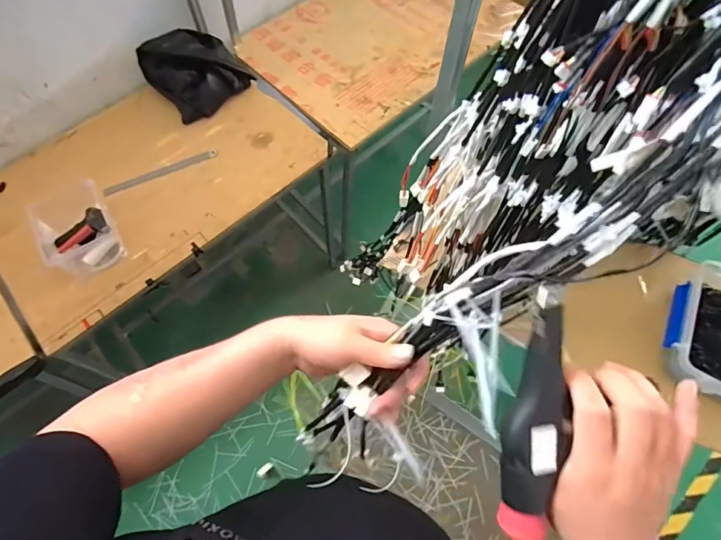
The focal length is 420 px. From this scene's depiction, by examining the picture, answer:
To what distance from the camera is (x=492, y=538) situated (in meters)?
1.354

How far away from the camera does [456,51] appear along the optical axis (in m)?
0.702

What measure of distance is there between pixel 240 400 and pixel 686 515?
5.202 feet

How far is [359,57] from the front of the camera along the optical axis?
4.353 ft

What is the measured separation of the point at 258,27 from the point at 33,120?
0.755 m

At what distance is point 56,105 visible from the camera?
112.1cm

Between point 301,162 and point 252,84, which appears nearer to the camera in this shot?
point 301,162

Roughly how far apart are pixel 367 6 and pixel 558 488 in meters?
1.538

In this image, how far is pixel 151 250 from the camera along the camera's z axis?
3.223 feet

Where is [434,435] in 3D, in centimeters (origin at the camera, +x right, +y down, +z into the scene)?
(25.0, 56.9, 147.0)

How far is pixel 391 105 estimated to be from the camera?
1.258 metres

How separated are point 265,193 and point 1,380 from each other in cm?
71.4

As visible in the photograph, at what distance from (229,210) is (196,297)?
2.433 ft

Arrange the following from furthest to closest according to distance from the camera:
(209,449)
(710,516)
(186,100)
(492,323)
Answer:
(710,516), (209,449), (186,100), (492,323)

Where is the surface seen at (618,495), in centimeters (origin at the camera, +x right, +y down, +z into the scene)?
(18.7, 16.5, 32.4)

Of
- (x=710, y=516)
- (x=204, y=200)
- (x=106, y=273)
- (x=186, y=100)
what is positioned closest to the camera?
(x=106, y=273)

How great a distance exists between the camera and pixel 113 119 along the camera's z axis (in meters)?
1.162

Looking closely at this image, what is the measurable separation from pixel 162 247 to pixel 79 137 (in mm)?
486

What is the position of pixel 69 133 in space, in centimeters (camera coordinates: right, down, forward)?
(-85.1, -39.8, 115.1)

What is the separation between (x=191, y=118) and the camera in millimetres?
1174

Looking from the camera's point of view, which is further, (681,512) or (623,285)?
(681,512)

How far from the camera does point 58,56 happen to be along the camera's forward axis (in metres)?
1.062

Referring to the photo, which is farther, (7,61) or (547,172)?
(7,61)
